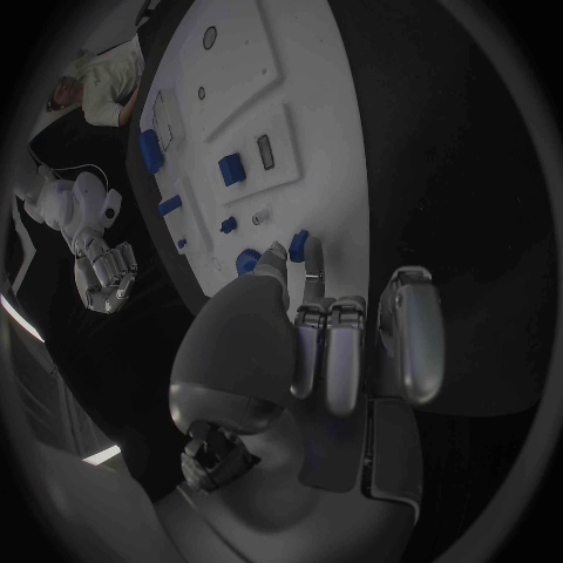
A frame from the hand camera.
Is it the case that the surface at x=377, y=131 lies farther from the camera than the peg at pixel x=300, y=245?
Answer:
Nope
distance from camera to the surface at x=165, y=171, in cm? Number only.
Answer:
22.4
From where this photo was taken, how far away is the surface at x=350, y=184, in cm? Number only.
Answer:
10.6
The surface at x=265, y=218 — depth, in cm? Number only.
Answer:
15.9
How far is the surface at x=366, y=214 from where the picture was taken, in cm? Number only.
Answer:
11.1
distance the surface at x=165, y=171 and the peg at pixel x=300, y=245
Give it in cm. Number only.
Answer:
28.9
